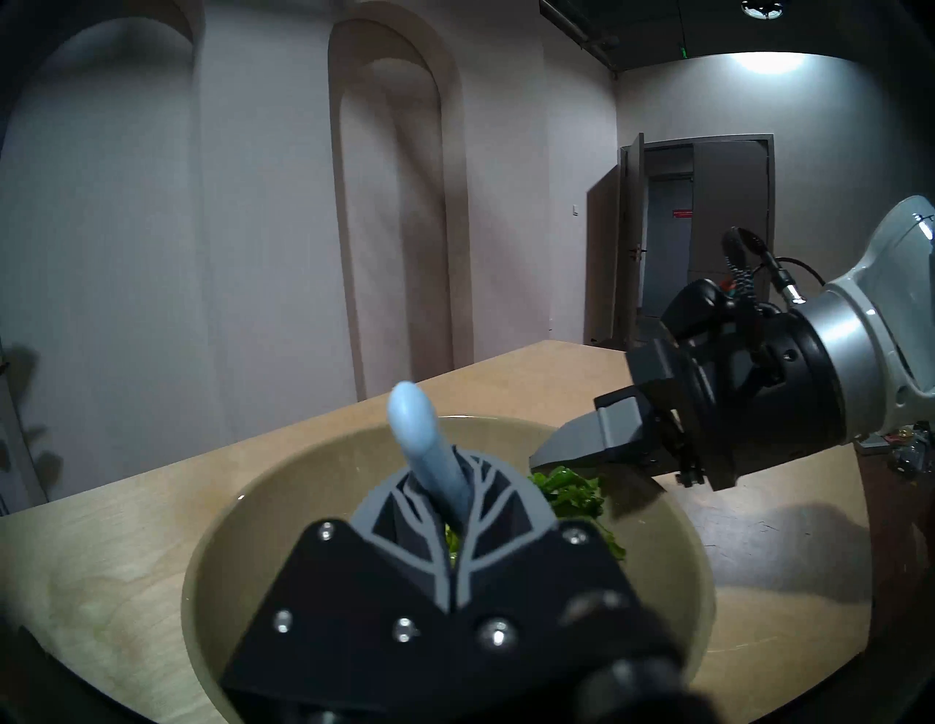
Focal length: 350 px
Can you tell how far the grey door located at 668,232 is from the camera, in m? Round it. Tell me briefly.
Estimated at 3.56 metres.
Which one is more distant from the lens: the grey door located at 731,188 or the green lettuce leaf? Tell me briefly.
the grey door
